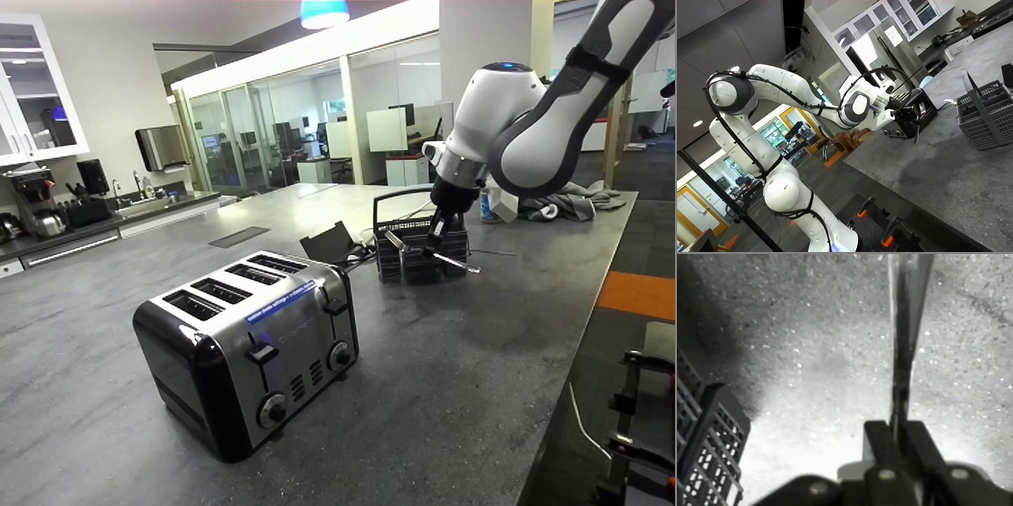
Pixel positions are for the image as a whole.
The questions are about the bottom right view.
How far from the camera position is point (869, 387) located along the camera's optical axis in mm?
342

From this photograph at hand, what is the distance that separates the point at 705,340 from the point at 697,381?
0.030 metres

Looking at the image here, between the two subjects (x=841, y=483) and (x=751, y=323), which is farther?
(x=751, y=323)

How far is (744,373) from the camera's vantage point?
346mm

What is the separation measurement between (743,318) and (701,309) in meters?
0.028

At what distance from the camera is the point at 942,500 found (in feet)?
0.411

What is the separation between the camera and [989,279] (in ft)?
0.914

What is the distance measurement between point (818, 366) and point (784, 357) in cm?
2.4

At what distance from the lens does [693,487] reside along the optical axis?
29.1 cm

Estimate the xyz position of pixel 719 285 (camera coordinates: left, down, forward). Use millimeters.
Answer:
(77, -58, 298)

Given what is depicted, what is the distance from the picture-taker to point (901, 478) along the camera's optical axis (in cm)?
12.7

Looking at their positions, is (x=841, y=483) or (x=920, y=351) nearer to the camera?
(x=841, y=483)

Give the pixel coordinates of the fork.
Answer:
(909, 273)

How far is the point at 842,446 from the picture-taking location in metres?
0.385

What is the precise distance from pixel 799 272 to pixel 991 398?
15.2 cm

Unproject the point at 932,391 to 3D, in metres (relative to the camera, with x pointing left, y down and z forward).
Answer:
(-0.058, 0.008, 0.338)

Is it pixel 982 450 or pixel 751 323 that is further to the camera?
pixel 982 450

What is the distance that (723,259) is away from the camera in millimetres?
286
